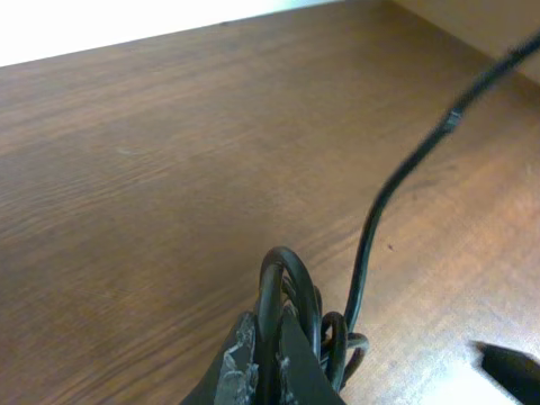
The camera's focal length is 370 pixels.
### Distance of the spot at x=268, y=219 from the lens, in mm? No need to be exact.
The image puts the spot at x=268, y=219 at a depth of 358 millimetres.

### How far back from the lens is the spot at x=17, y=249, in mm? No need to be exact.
The spot at x=17, y=249 is at a depth of 296 millimetres.

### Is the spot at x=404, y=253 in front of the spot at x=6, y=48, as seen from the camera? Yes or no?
Yes.

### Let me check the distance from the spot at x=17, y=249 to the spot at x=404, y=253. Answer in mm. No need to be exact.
The distance separating the spot at x=17, y=249 and the spot at x=404, y=253 is roughly 345 millimetres.

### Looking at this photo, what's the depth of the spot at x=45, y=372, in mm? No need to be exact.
Along the camera's viewing axis, the spot at x=45, y=372 is 245 millimetres out.

